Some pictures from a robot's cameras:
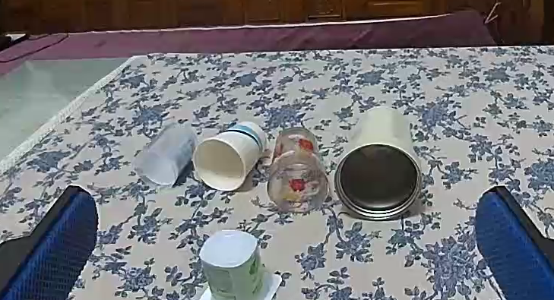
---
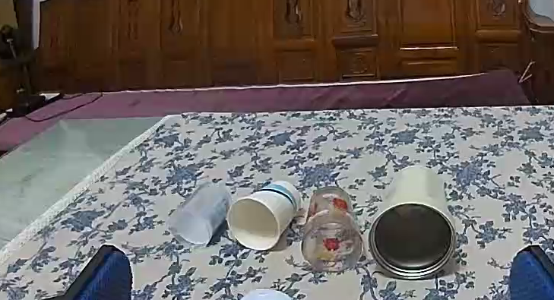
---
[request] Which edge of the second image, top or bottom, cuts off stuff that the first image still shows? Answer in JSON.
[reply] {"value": "bottom"}
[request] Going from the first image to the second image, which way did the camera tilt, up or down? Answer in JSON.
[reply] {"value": "up"}
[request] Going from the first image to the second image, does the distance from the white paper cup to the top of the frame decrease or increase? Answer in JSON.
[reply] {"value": "increase"}
